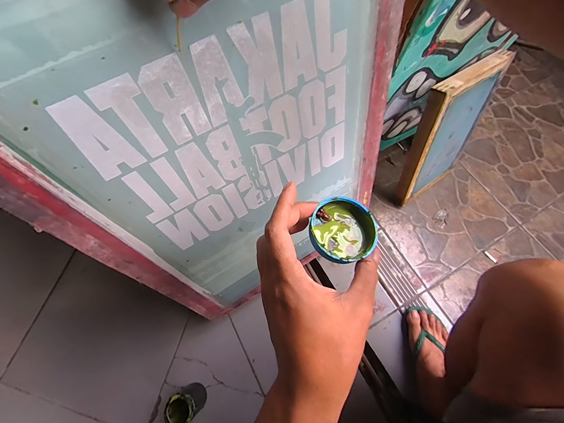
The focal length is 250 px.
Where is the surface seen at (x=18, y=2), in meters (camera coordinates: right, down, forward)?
(-0.163, -0.130, 0.154)

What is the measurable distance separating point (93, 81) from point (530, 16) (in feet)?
1.037

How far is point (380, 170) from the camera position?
2.739ft

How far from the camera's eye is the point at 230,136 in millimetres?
292

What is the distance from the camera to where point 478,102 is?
60.8 cm

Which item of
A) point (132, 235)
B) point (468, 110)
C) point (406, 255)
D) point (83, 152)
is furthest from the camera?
point (406, 255)

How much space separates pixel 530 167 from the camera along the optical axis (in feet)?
2.846

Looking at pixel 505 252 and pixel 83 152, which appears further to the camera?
pixel 505 252

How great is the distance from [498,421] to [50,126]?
0.568 m

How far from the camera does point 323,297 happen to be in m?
0.177

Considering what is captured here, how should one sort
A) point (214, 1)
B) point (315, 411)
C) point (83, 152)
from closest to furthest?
point (315, 411), point (214, 1), point (83, 152)

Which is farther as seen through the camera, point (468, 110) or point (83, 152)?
point (468, 110)

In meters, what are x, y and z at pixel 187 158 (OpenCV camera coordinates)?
(-0.108, -0.060, 0.284)

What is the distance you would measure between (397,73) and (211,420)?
0.825m

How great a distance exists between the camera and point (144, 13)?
0.610 feet

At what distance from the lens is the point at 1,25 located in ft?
0.515

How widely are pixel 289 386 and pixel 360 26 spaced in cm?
35.9

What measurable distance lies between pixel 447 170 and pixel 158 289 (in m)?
0.898

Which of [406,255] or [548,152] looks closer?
[406,255]

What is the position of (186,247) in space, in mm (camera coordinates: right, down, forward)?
(-146, 55, 380)

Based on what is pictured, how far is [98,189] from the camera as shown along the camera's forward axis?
255 mm

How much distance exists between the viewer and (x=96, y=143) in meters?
0.227

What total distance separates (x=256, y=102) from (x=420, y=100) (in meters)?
0.496
